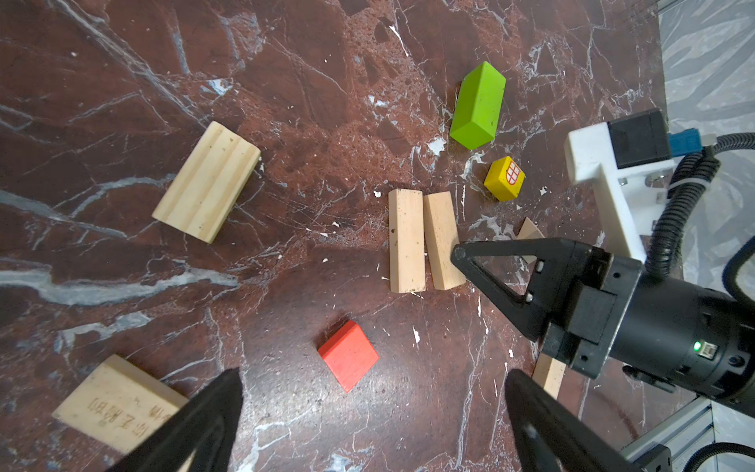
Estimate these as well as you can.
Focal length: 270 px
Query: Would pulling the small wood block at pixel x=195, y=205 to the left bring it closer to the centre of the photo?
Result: No.
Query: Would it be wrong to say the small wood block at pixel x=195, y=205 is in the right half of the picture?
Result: Yes.
